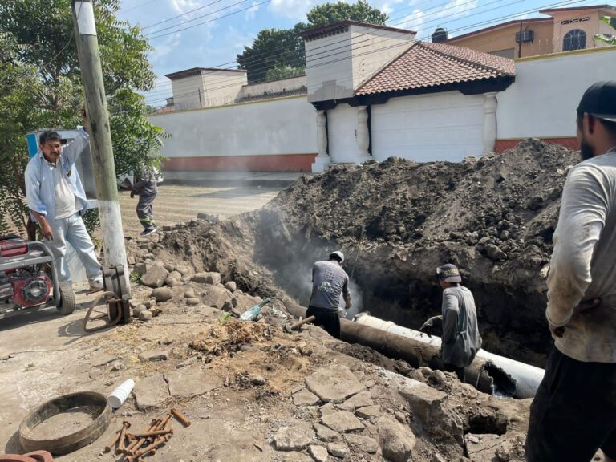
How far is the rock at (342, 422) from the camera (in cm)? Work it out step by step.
Edge pixels: (322, 423), (359, 419)
Actual size ≈ 25.9 cm
Size in pixels = √((359 − 322)² + (423 − 419)²) = 37 px
Focal length ≈ 460 px
Distance = focal length × actual size ÷ size in pixels = 460 × 25.9 ÷ 37 = 322.0 cm
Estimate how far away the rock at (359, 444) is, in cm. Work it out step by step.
Edge pixels: (343, 436), (379, 448)
Actual size ≈ 24.4 cm
Size in pixels = √((379 − 343)² + (448 − 436)²) = 38 px
Distance = focal length × actual size ÷ size in pixels = 460 × 24.4 ÷ 38 = 295.4 cm
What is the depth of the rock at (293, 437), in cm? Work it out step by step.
Edge pixels: (272, 435), (315, 435)
Actual size ≈ 27.9 cm
Size in pixels = 315 − 272 = 43 px
Distance = focal length × actual size ÷ size in pixels = 460 × 27.9 ÷ 43 = 298.5 cm
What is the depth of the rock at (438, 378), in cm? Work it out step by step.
Edge pixels: (428, 378), (446, 378)
Actual size ≈ 18.7 cm
Size in pixels = 446 − 428 = 18 px
Distance = focal length × actual size ÷ size in pixels = 460 × 18.7 ÷ 18 = 477.9 cm
